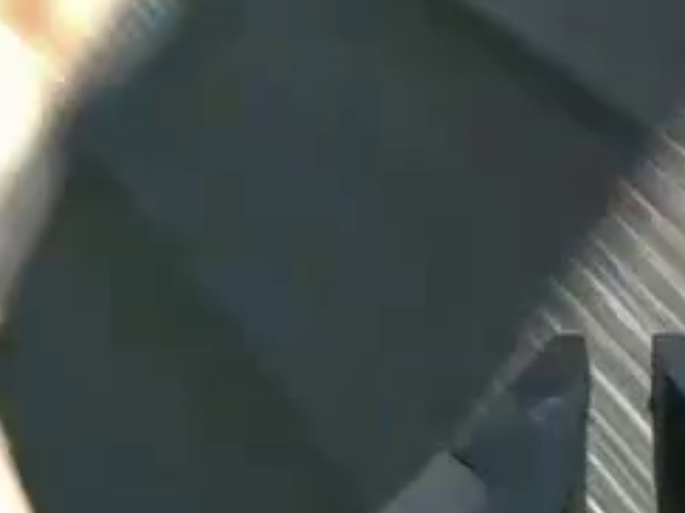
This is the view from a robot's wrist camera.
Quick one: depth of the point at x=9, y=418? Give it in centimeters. The camera is 40.6 centimeters from the point at x=9, y=418.
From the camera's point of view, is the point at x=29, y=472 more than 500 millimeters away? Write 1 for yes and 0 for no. 0
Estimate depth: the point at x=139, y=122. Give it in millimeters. Estimated at 387 millimeters.
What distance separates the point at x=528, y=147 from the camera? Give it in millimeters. Roughly 239 millimeters.
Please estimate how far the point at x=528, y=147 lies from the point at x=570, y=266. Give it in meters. approx 0.037 meters
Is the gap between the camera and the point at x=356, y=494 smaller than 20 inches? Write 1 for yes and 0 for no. 1
